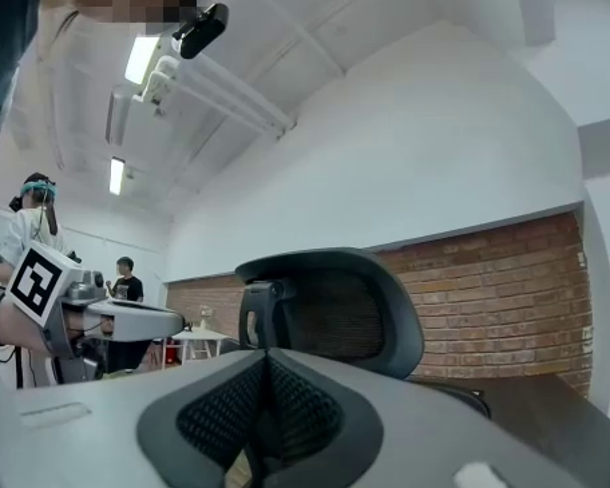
Could you estimate how far the spot at pixel x=149, y=173 is from the camera?
Maybe 2.66 meters.
Could you estimate how far the spot at pixel x=214, y=268 is from the camera?
Maybe 2.20 meters.
Could you estimate how far the spot at pixel x=103, y=203 is from the camera?
Maybe 2.98 meters.
Could you estimate how far the spot at pixel x=393, y=252 is from the camera?
Maybe 1.10 meters.
Could you estimate how far the spot at pixel x=419, y=288 is from the camera?
Maybe 0.97 meters.
Could you estimate how far the spot at pixel x=296, y=197 is from the camera?
Maybe 1.60 meters.
